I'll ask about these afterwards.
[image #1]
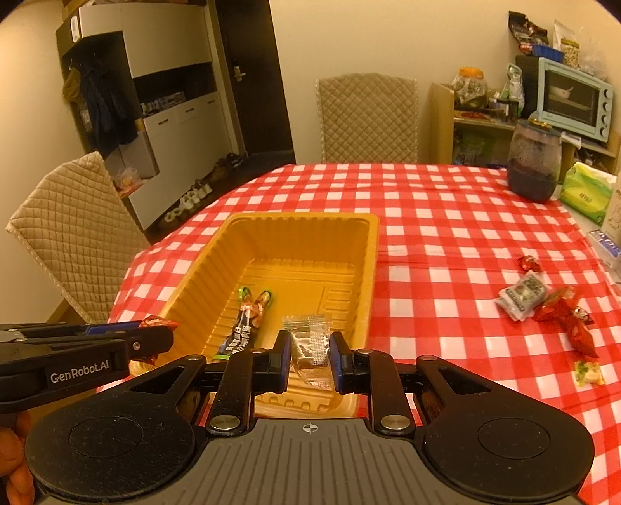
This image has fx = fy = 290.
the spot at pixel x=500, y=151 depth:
1185 millimeters
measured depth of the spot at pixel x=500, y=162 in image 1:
1206 millimeters
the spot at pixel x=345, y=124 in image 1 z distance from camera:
1137 millimeters
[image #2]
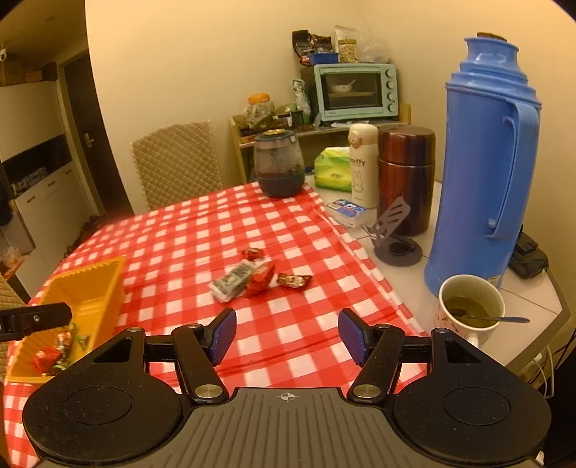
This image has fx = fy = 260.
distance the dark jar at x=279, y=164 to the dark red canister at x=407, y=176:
326 millimeters
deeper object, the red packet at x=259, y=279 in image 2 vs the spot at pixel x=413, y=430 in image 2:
The red packet at x=259, y=279 in image 2
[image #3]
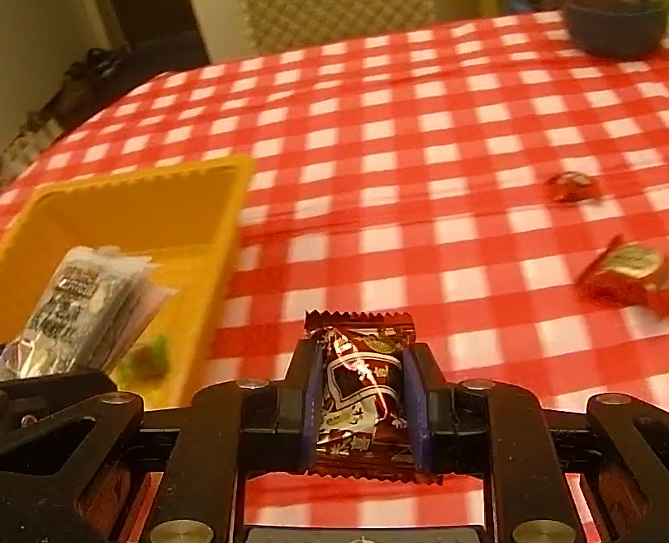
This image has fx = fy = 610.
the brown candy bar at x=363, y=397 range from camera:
129 millimeters
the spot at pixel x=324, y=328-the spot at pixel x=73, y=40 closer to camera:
The spot at pixel x=324, y=328
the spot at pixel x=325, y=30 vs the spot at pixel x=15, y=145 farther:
The spot at pixel x=15, y=145
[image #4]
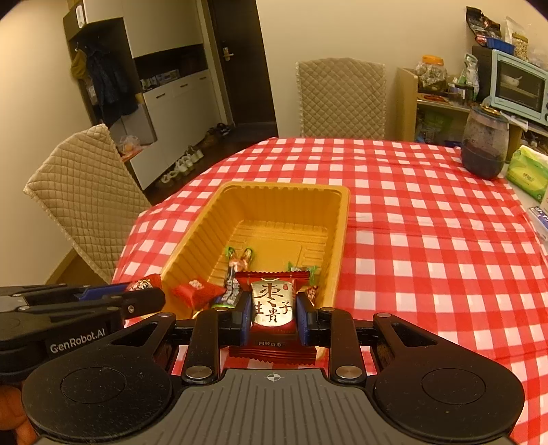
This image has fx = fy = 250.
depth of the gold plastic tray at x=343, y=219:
328 millimeters
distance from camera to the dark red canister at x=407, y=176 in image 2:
429 millimeters
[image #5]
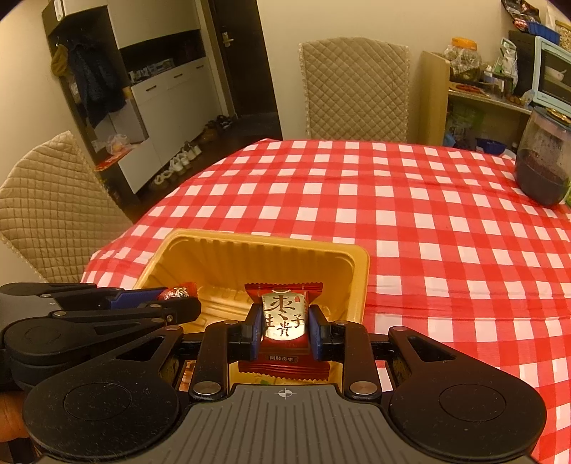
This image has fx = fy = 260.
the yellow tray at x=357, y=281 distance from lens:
209 millimeters
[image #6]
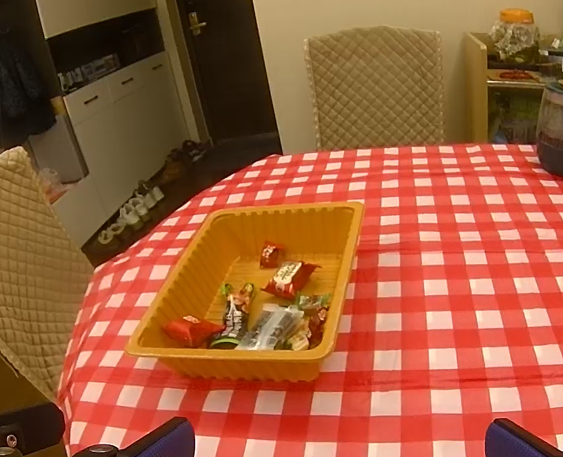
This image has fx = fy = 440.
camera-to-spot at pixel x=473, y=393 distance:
364 millimeters
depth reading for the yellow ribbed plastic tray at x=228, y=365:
418 millimeters
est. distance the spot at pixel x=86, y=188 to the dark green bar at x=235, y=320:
2269 millimeters
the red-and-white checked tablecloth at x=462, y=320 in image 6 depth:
449 millimeters
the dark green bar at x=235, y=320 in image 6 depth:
500 millimeters
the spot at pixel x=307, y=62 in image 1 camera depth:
1178 millimeters
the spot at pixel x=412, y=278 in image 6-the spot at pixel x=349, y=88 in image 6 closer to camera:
The spot at pixel x=412, y=278 in image 6
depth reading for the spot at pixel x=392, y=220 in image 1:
475 millimeters
